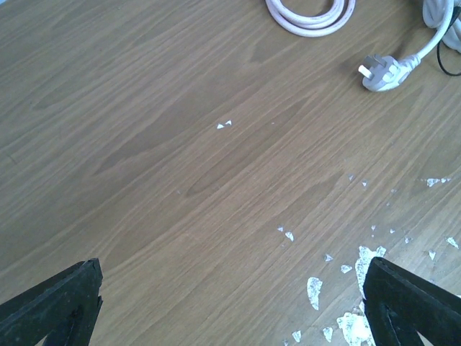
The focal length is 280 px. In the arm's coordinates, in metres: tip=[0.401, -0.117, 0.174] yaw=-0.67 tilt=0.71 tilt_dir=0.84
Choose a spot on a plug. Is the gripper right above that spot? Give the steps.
Plug: pixel (385, 73)
Going straight down, the gripper lands at: (222, 261)
Error right in the picture ≈ 0.157 m
Error up in the picture ≈ 0.172 m
Picture right, in the arm's axes = (cos(yaw), sin(yaw)) = (cos(-0.67), sin(-0.67)) = (0.784, -0.621)
Picture up, in the arm's axes = (-sin(yaw), cos(yaw)) = (0.621, 0.784)
Move = error right * picture right + error up * picture up = 0.157 * (0.784, -0.621) + 0.172 * (0.621, 0.784) = (0.230, 0.037) m
Goal = tip + move = (0.401, -0.117) + (0.230, 0.037) = (0.631, -0.080) m
Length of the move = sqrt(0.230^2 + 0.037^2) = 0.233 m
Lined up (within 0.02 m)? 0.233 >= 0.02, so no
